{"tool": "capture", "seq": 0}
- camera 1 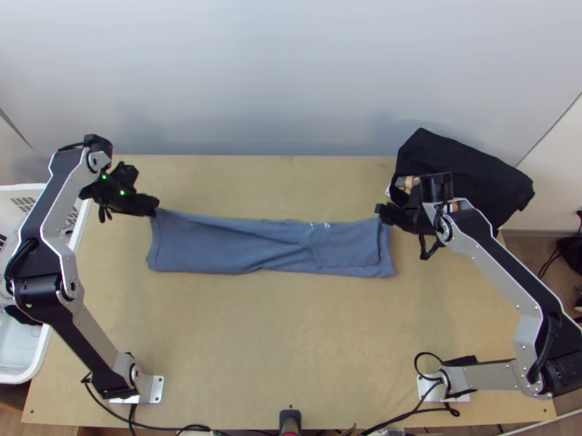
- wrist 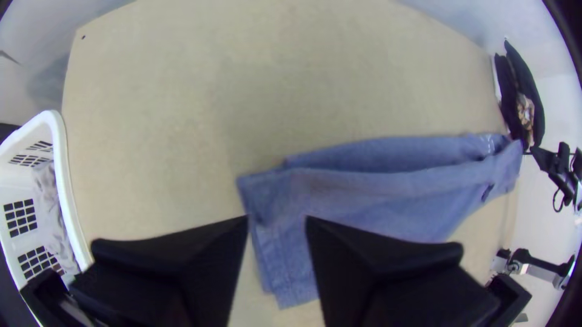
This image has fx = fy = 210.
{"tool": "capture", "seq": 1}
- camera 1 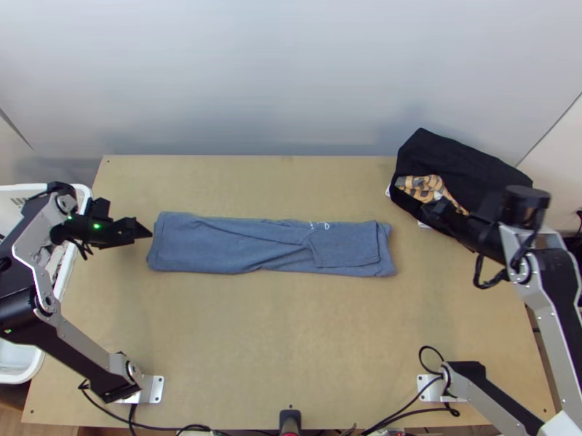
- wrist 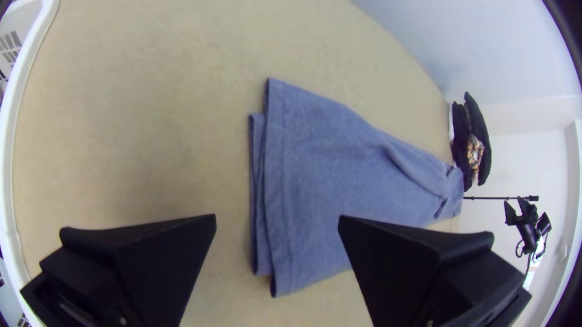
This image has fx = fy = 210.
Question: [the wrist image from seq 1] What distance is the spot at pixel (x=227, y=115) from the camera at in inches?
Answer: about 6.0 inches

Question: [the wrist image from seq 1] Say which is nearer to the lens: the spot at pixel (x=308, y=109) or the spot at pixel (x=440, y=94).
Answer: the spot at pixel (x=308, y=109)

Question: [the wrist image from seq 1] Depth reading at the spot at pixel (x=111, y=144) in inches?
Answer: about 4.2 inches

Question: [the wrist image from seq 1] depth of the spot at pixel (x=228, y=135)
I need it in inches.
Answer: about 6.0 inches

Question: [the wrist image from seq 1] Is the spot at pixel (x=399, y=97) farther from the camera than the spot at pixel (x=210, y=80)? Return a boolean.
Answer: true

